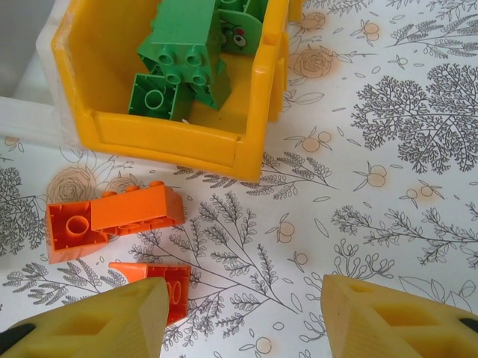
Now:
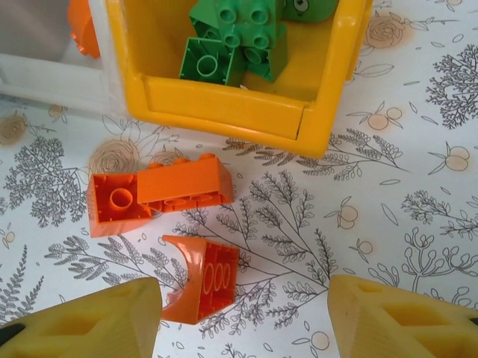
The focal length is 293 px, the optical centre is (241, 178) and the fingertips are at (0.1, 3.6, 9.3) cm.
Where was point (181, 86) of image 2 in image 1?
[129, 121]
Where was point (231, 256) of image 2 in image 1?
[183, 273]
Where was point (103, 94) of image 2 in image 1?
[56, 128]
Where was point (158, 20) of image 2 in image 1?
[106, 60]
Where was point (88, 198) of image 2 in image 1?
[46, 225]
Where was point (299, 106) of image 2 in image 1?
[234, 138]
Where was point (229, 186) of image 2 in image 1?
[180, 209]
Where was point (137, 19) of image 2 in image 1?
[84, 61]
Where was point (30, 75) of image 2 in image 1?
out of view
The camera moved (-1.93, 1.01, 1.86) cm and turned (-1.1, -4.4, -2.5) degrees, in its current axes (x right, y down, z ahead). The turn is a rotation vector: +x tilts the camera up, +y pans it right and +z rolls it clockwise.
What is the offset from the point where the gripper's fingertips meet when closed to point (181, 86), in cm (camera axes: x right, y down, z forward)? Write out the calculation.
Match in image 1: (129, 121)
Lens distortion: small
Without the rotation = (129, 121) rotated by (1.1, 4.4, 2.5) degrees = (156, 112)
Parallax in y = 112 - 86 = 26 px
Pixels from centre = 112 - 178 = -66 px
Depth = (focal length * move down - pixels from centre * move ahead) / parallax = (293 * 1.01 - (-66) * 1.86) / 26 = (295.93 - (-122.76)) / 26 = 418.69 / 26 = 16.1 cm
Right of the camera = (x - centre x) * depth / focal length = (181 - 241) * 16.1 / 293 = -3.3 cm
Down from the camera = (y - centre y) * depth / focal length = (86 - 178) * 16.1 / 293 = -5.1 cm
Offset = (right, down, depth) - fingertips = (-3.3, -5.1, 16.1) - (0.1, 3.6, 9.3) = (-3.4, -8.7, 6.8) cm
Between the fingers? no
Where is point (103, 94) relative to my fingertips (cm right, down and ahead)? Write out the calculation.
Match in image 1: (56, 128)
Lens distortion: small
Without the rotation = (56, 128) rotated by (1.1, 4.4, 2.5) degrees = (88, 117)
Parallax in y = 117 - 94 = 23 px
Pixels from centre = 117 - 178 = -61 px
Depth = (focal length * move down - pixels from centre * move ahead) / parallax = (293 * 1.01 - (-61) * 1.86) / 23 = (295.93 - (-113.46)) / 23 = 409.39 / 23 = 17.8 cm
Right of the camera ~ -8.5 cm
Down from the camera ~ -5.2 cm
Offset = (right, down, depth) - fingertips = (-8.5, -5.2, 17.8) - (0.1, 3.6, 9.3) = (-8.6, -8.8, 8.5) cm
Between the fingers? no
